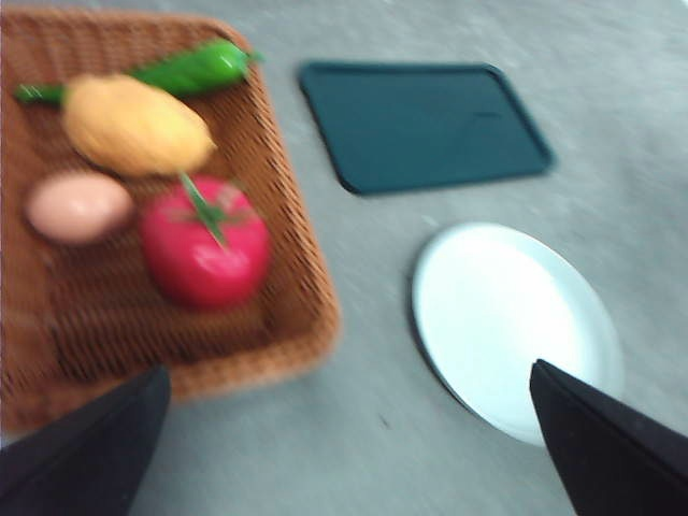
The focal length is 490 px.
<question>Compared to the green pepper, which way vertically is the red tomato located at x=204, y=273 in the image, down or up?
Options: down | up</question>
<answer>down</answer>
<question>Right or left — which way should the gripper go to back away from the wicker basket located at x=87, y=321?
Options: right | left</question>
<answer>right</answer>
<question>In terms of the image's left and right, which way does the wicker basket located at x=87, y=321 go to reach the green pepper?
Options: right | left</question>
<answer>right</answer>
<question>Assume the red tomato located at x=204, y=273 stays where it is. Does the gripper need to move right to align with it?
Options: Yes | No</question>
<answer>No</answer>
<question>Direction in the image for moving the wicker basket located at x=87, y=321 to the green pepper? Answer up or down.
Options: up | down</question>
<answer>up</answer>
